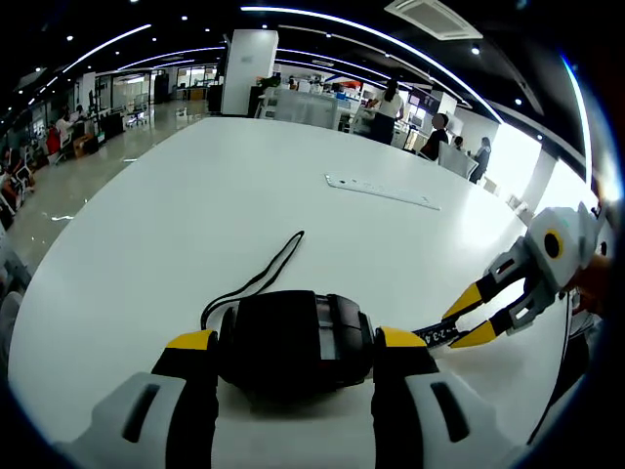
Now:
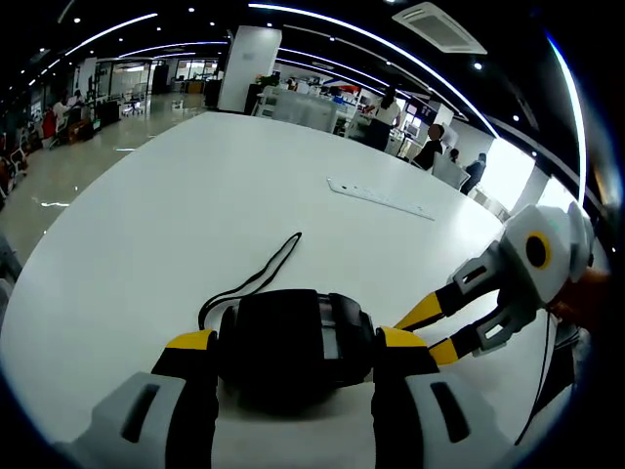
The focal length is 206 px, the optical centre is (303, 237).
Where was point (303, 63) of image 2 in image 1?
[302, 62]
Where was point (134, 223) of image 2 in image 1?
[137, 229]
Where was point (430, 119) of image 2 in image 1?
[433, 109]
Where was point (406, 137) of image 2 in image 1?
[411, 128]
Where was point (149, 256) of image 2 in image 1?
[151, 259]
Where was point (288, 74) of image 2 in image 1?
[289, 74]
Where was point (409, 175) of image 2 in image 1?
[415, 166]
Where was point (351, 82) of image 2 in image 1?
[352, 78]
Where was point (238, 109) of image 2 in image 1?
[241, 113]
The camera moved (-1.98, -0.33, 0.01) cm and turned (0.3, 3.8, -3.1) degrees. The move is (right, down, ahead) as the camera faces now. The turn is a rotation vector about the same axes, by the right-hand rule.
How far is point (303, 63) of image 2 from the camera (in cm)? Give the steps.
Match in image 1: (302, 62)
Lens distortion: too large to triangulate
Depth ~ 437.9 cm
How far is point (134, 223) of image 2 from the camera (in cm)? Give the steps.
Match in image 1: (137, 229)
Lens distortion: too large to triangulate
Depth ~ 18.2 cm
